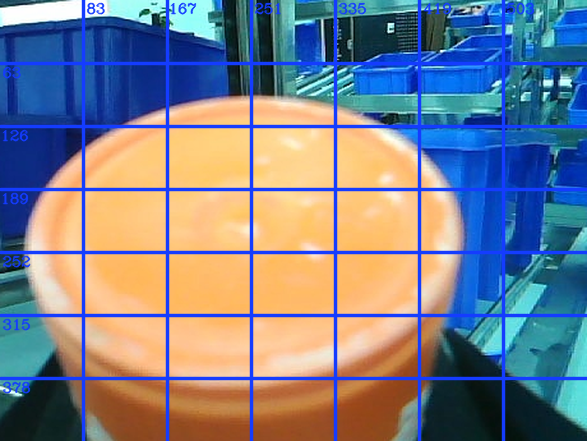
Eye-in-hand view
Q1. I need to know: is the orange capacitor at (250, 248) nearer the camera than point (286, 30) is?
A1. yep

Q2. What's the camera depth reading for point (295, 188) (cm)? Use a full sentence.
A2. From the look of it, point (295, 188) is 8.0 centimetres from the camera.

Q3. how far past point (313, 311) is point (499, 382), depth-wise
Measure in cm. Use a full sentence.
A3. Point (499, 382) sits deeper in the scene than point (313, 311), by 2.5 centimetres.

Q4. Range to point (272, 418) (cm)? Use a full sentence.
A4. The depth at point (272, 418) is 6.6 centimetres.

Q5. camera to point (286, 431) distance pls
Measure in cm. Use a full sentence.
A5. In this image, the depth of point (286, 431) is roughly 6.8 centimetres.

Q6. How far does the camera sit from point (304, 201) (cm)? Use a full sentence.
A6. The depth of point (304, 201) is 7.9 centimetres.

